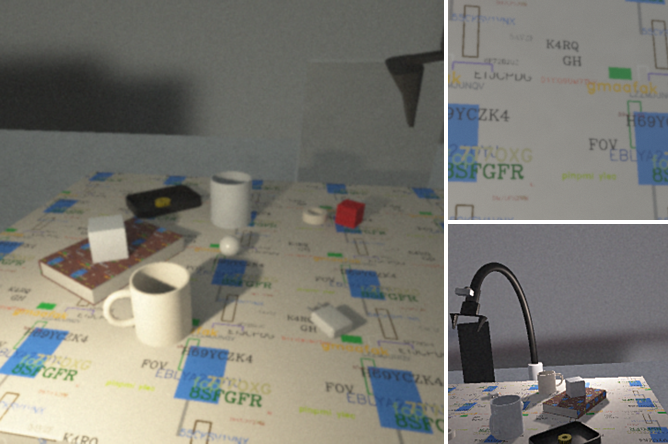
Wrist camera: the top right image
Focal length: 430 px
Q: If you stretched a string from the spot at pixel (608, 202) straight to the spot at pixel (603, 159), how long would it be (inches)? Round it.
A: 2
Q: i need the depth for the spot at pixel (496, 175)
Measure in inches. Round it.
A: 17
Q: dist the spot at pixel (506, 60) to the spot at pixel (458, 127) (inches)? Round it.
A: 4
Q: distance from camera to the spot at pixel (506, 60) (inches)? Round it.
A: 19
Q: what's the real distance the spot at pixel (650, 215) to the spot at pixel (496, 175)
Measure in inches. Round it.
A: 7
Q: From where this photo was taken, how far away is the spot at pixel (650, 215) (inches)? Round it.
A: 18
Q: How far into the scene is the spot at pixel (608, 202), counting from the camera (inches)? Round it.
A: 18
